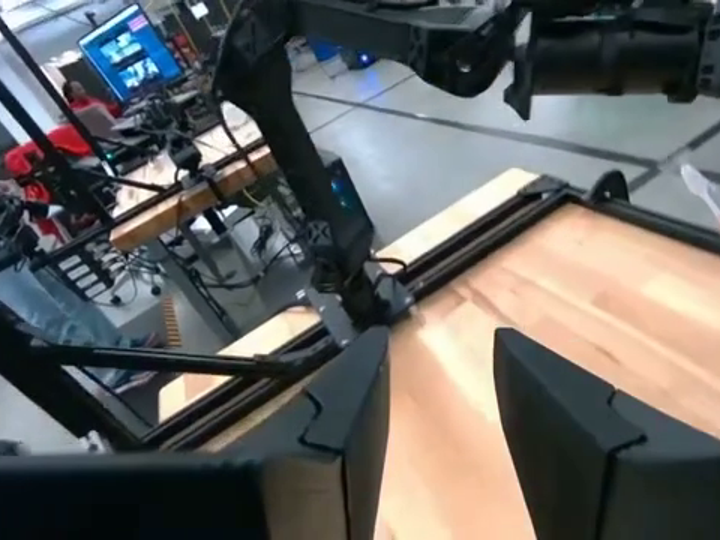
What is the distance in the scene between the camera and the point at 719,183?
1.943 metres

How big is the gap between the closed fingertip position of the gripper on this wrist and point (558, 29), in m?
0.343

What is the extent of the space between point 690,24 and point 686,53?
19mm

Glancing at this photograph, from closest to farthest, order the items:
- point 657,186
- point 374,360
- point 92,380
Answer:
1. point 374,360
2. point 92,380
3. point 657,186

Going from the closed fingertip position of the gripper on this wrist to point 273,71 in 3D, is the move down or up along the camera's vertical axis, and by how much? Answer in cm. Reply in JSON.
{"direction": "up", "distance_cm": 22.3}

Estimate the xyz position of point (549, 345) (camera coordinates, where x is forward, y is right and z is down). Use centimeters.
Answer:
(54.4, 21.8, 8.7)

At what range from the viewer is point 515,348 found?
9.0cm

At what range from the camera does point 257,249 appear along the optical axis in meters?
2.870

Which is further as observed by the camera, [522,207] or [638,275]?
[522,207]

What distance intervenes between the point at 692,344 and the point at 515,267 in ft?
0.844

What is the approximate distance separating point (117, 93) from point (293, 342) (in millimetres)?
3006

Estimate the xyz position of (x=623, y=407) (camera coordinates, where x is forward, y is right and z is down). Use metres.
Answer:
(0.066, 0.037, 0.020)

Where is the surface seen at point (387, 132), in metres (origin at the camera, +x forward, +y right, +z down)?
(4.218, 0.246, -1.191)

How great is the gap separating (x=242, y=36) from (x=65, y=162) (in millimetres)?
1603

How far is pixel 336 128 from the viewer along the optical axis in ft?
16.187

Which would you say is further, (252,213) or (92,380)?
(252,213)

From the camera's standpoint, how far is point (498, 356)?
0.100m

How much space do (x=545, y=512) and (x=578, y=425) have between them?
0.88 inches

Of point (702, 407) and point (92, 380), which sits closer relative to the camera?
point (702, 407)

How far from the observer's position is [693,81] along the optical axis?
339mm

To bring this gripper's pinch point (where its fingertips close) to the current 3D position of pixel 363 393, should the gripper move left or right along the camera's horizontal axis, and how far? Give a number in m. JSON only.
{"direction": "left", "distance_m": 0.019}

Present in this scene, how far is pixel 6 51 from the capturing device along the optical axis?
2.359m

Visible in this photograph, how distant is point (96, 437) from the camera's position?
61.5 centimetres

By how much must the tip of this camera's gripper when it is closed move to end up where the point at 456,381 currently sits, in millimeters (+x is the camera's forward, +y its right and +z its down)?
(457, 94, 113)

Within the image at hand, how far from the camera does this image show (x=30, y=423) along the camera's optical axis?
8.831ft

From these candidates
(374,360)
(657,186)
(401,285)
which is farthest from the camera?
(657,186)

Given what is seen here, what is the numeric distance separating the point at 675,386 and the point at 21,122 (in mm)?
1963
